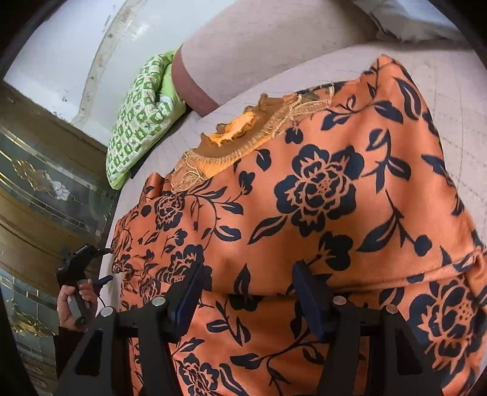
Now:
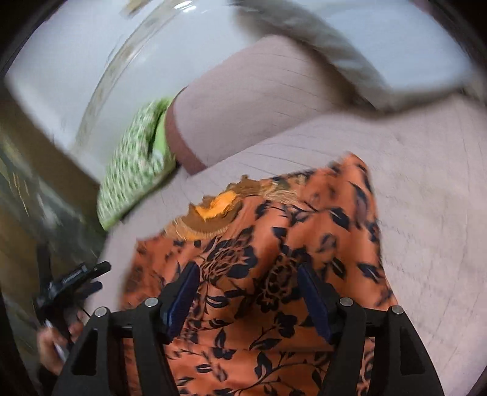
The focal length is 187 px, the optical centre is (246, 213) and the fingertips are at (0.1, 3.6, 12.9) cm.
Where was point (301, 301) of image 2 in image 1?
[355, 217]
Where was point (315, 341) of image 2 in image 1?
[379, 274]
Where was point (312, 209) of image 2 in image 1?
[350, 111]
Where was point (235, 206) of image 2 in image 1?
[255, 124]
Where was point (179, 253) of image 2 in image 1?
[190, 186]
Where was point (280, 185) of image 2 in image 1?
[306, 97]
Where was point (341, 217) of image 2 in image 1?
[390, 109]
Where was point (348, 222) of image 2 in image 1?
[398, 113]
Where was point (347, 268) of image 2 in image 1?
[409, 164]
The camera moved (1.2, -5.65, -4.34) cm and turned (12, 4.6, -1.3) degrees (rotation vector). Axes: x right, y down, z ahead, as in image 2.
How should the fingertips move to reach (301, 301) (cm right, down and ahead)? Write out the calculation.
In image 1: (355, 217)
Lens distortion: too large to triangulate
Estimated depth ~ 15.4 cm
Right of the camera ~ 5.0 cm
Down from the camera ~ 8.2 cm
Offset = (right, down, depth) - fingertips = (5.0, 8.2, 15.4) - (0.1, 3.6, 12.9) = (4.9, 4.6, 2.5) cm
Would closing now pinch that exact spot? no
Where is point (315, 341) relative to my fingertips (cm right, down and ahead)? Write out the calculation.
In image 1: (379, 274)
Lens distortion: too large to triangulate
Estimated depth ~ 12.2 cm
Right of the camera ~ 5.8 cm
Down from the camera ~ 10.8 cm
Offset = (right, down, depth) - fingertips = (5.8, 10.8, 12.2) - (0.1, 3.6, 12.9) = (5.7, 7.2, -0.7) cm
Would closing now pinch that exact spot? no
